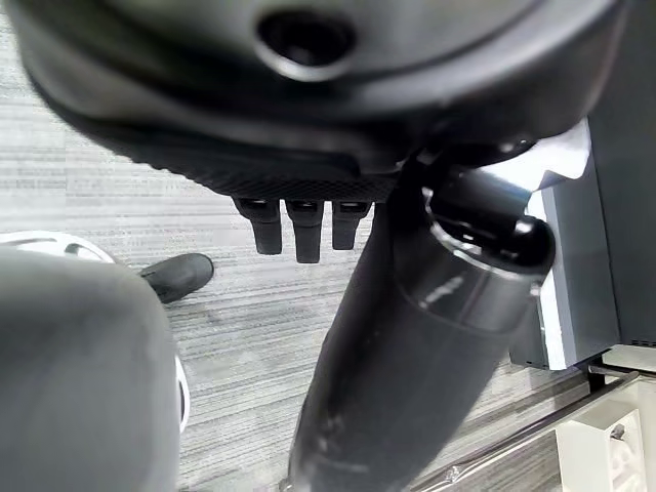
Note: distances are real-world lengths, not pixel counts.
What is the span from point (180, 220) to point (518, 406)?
980 mm

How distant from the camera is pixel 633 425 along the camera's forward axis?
85.6 cm

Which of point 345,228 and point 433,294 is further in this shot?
point 345,228

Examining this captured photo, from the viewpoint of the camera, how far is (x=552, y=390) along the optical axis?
95.9 cm

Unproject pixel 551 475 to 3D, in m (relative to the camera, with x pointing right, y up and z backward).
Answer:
(0.638, -0.661, -0.939)

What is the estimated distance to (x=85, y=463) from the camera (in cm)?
12.4

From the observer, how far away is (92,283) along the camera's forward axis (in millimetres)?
149

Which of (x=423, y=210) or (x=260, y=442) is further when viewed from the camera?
(x=260, y=442)

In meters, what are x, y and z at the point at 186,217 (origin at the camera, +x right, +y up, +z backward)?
(-0.272, 0.070, -0.539)

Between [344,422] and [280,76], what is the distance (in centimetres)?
8.3

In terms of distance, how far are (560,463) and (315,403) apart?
1.205 m

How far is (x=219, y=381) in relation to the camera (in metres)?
0.555

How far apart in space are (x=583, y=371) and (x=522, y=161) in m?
1.269

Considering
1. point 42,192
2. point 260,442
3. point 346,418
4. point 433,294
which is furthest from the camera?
point 260,442

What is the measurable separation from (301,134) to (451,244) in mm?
36

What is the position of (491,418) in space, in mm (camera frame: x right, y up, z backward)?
(397, -428, -828)

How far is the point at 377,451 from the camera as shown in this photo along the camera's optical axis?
0.280ft

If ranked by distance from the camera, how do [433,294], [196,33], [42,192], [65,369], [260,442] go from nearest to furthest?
[196,33] < [433,294] < [65,369] < [42,192] < [260,442]

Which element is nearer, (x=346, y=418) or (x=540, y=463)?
(x=346, y=418)

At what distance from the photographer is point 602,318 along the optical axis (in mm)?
798

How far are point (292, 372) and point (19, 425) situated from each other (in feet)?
1.739

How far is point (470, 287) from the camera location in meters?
0.061

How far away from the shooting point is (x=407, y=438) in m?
0.081
